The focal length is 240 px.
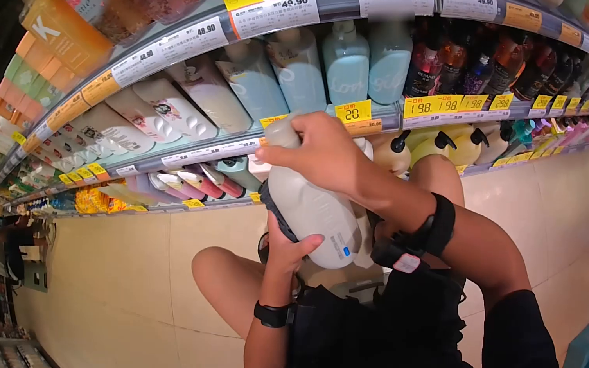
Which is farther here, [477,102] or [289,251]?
[477,102]

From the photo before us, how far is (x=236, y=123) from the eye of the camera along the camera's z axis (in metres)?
0.460

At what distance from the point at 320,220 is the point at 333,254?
0.068 m

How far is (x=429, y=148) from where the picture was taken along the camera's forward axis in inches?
22.95

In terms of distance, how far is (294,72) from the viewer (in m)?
0.346

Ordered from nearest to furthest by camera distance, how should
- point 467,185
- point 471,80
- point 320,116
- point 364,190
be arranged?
point 364,190
point 320,116
point 471,80
point 467,185

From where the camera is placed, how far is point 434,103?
0.408 m

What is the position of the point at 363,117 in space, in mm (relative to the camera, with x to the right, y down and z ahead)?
(138, -131, 451)

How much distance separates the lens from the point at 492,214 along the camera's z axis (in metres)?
0.817

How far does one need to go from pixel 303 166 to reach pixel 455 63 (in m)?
0.387

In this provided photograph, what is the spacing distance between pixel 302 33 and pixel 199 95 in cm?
20.3

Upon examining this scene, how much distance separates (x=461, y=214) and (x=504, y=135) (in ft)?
1.766

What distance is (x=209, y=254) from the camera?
0.428m

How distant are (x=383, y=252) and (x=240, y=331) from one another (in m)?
0.333

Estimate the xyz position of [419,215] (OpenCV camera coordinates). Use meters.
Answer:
(0.116, 0.030, 0.202)

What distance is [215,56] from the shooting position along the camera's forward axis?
0.332m

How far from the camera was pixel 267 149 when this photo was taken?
0.251 metres

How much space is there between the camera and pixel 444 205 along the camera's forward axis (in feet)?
0.665

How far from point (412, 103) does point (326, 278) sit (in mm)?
682

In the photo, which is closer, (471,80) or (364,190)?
(364,190)

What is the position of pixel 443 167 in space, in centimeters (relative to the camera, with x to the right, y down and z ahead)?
(27.3, -2.7, 38.1)

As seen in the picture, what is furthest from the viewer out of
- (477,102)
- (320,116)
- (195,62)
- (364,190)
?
(477,102)
